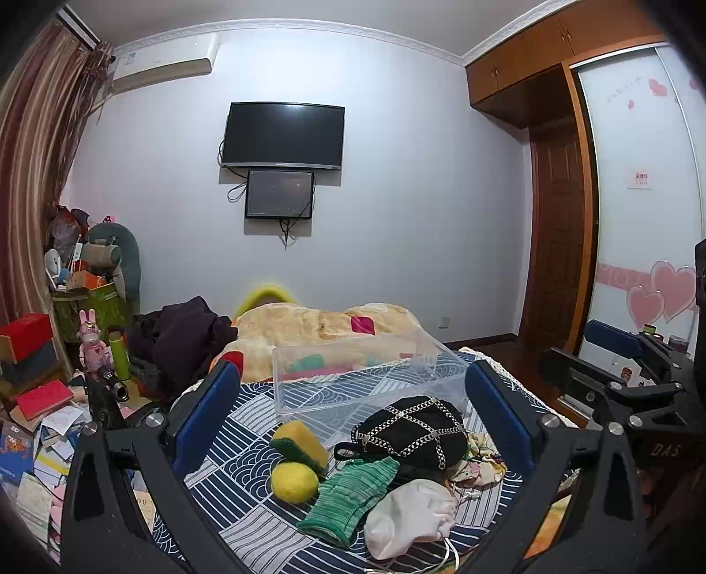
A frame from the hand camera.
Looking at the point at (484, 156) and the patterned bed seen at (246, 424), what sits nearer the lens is the patterned bed seen at (246, 424).
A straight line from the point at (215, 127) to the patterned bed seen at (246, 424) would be 1.7 m long.
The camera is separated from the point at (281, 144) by 1.4 m.
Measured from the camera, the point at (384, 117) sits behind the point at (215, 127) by 0.3 m.
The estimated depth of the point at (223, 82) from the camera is 1.3 m.
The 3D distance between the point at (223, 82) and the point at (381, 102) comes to 1.1 m.
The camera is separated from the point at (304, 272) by 1.7 m.
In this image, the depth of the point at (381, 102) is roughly 1.6 m.
